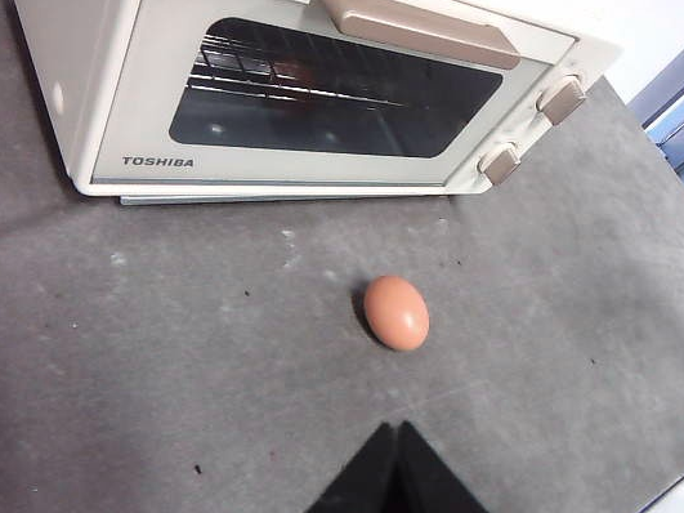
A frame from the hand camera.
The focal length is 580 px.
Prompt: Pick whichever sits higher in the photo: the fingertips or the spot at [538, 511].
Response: the fingertips

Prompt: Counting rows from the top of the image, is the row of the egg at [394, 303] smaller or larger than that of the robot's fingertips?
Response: smaller

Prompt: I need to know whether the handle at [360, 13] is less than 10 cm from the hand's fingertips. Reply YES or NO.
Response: NO

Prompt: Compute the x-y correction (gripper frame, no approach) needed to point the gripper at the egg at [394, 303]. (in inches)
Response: left: 0.1 in; down: 3.2 in

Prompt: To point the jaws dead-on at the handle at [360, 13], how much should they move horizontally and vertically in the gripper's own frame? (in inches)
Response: left: 0.7 in; up: 3.9 in

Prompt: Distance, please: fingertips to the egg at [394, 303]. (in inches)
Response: 11.9 in

